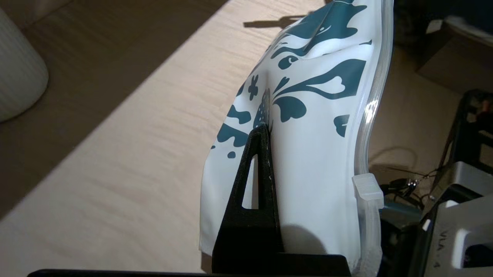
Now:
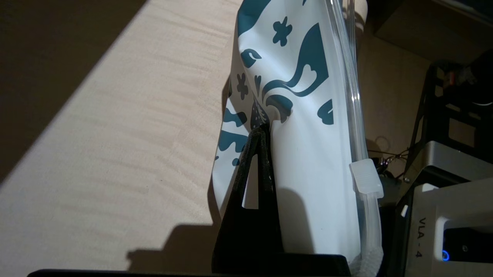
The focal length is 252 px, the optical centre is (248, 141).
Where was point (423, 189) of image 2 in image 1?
[447, 205]
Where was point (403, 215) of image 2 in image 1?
[424, 229]
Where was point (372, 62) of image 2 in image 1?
[413, 97]
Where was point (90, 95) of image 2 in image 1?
[171, 67]
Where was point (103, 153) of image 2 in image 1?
[174, 103]
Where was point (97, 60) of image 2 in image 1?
[178, 46]
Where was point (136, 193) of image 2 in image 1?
[192, 131]
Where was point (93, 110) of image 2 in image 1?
[171, 76]
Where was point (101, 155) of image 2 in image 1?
[173, 104]
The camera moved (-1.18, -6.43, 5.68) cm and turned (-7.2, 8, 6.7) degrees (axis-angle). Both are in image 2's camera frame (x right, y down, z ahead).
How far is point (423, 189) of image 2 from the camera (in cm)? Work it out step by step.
Match in image 1: (447, 205)
Lens distortion: small
Corrected for the turn = (447, 205) rotated by (7.2, -8, -6.7) degrees = (396, 149)
Parallax in y = 149 - 189 = -40 px
Pixels from centre = 149 - 141 = 8 px
Depth = (focal length × move down - pixels from centre × move ahead) / parallax = (252 × (-6.43) - 8 × 5.68) / (-40) = (-1620.36 - 45.44) / (-40) = -1665.8 / (-40) = 41.6 cm
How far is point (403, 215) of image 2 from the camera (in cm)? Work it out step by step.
Match in image 1: (424, 229)
Lens distortion: small
Corrected for the turn = (424, 229) rotated by (7.2, -8, -6.7) degrees = (378, 173)
Parallax in y = 173 - 215 = -42 px
Pixels from centre = 173 - 141 = 32 px
Depth = (focal length × move down - pixels from centre × move ahead) / parallax = (252 × (-6.43) - 32 × 5.68) / (-42) = (-1620.36 - 181.76) / (-42) = -1802.12 / (-42) = 42.9 cm
